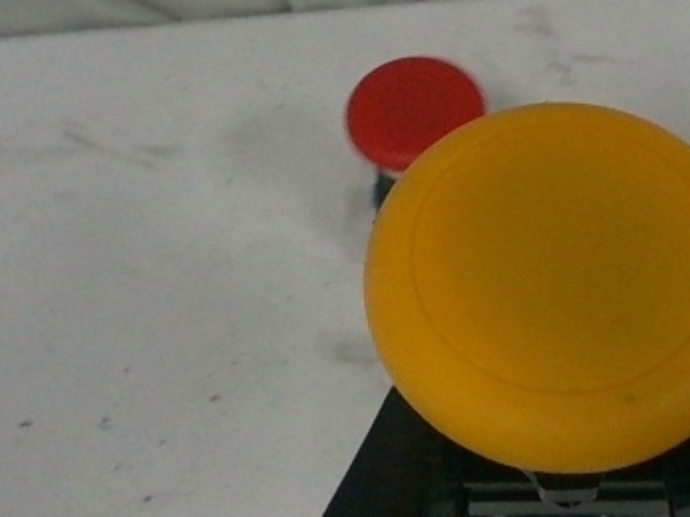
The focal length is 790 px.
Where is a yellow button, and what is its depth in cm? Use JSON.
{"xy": [567, 291], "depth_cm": 6.8}
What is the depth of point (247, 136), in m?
0.303
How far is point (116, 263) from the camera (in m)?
0.275
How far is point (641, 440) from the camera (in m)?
0.064
